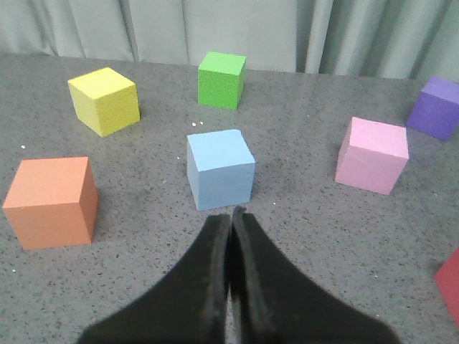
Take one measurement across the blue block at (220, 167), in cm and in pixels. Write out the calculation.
True size ≈ 8.1 cm
Edges: (216, 132), (226, 206)
Size in the image = √((226 - 216)² + (206 - 132)²) = 75 px
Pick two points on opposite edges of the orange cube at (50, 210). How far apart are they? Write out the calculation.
True size ≈ 8.2 cm
Edges: (46, 159), (54, 246)
Size in the image = √((54 - 46)² + (246 - 159)²) = 87 px
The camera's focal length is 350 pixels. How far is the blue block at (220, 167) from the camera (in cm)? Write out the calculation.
Depth = focal length · true size / size in the image = 350 · 8.1 / 75 = 37.8 cm
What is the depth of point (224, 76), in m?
0.497
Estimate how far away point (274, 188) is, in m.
0.411
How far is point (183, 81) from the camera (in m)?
0.586
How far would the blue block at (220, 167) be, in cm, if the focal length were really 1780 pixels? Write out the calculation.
Depth = focal length · true size / size in the image = 1780 · 8.1 / 75 = 192.2 cm
